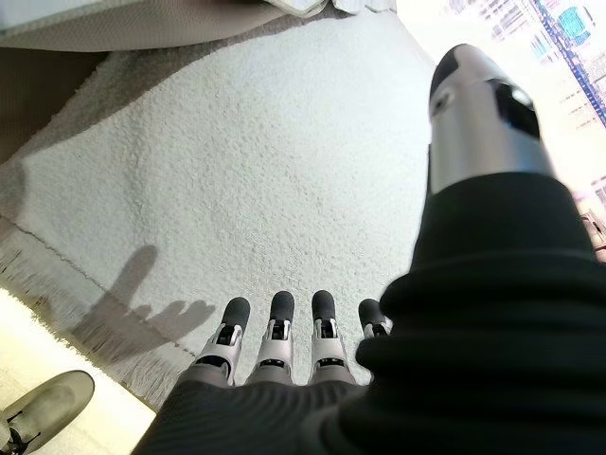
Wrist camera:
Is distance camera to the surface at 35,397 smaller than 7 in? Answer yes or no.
No
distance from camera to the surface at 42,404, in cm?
The depth is 37.7 cm.
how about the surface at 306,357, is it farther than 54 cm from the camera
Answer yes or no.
No
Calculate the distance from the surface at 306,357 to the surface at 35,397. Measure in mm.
Approximately 365 mm.
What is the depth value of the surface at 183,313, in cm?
About 30.3 cm.
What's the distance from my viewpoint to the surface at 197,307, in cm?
I'd say 30.6 cm.
